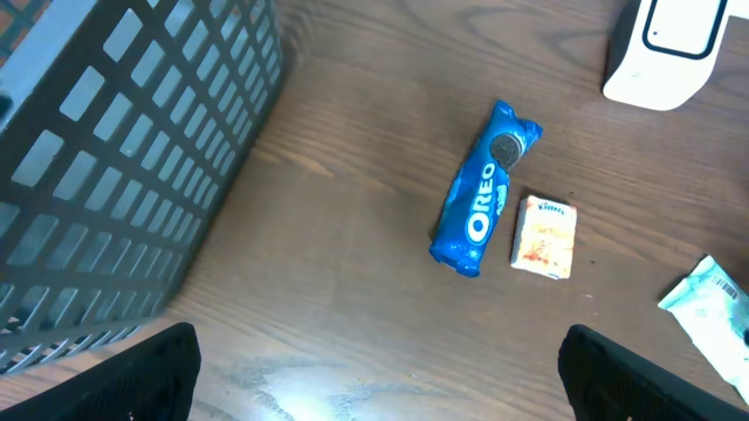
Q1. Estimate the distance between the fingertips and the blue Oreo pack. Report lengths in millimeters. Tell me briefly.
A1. My estimate: 312 millimeters.

